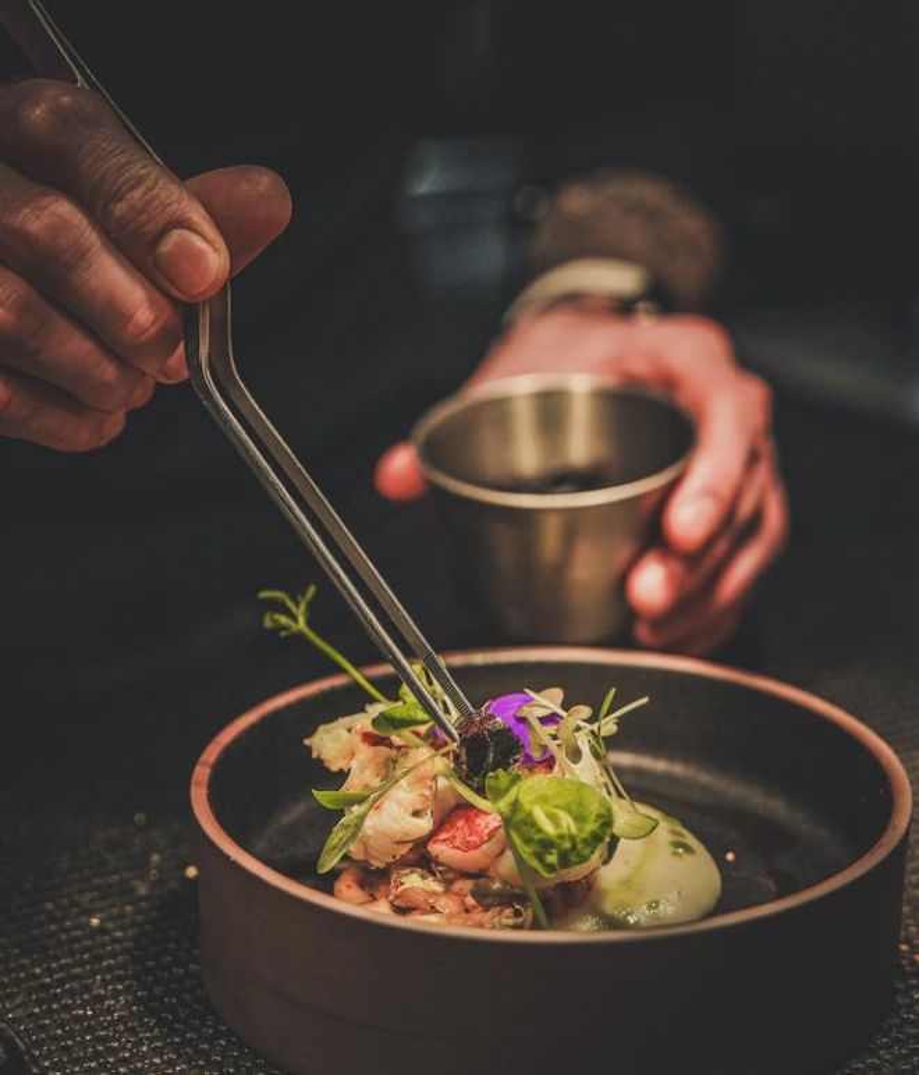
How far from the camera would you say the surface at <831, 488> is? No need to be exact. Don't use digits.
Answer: seventy-one centimetres
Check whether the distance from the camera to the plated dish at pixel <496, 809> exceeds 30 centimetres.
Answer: yes
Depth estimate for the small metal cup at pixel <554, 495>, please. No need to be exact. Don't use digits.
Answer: fifty-one centimetres
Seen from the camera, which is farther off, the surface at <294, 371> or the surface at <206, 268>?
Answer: the surface at <294, 371>
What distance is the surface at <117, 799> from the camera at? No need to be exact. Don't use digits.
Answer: fifty centimetres
